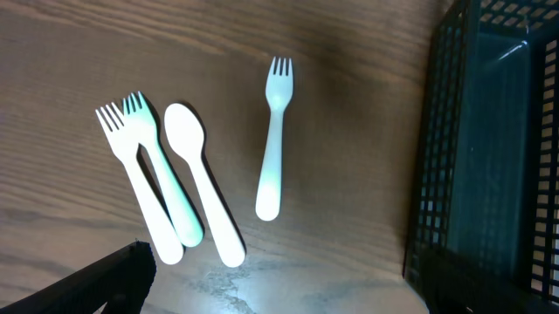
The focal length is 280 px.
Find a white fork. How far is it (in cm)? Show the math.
Pixel: (280, 75)
Edges: (265, 220), (282, 59)
Span in the image = sqrt((282 - 265)**2 + (220 - 59)**2) = 162 px
True span ~ 16.0 cm
Distance from the camera = focal length * true span / span in the image = 280 * 16.0 / 162 = 27.7 cm
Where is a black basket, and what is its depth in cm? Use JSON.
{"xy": [484, 216], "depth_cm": 26.7}
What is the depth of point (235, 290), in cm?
25.7
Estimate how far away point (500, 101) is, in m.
0.281
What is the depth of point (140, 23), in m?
0.291
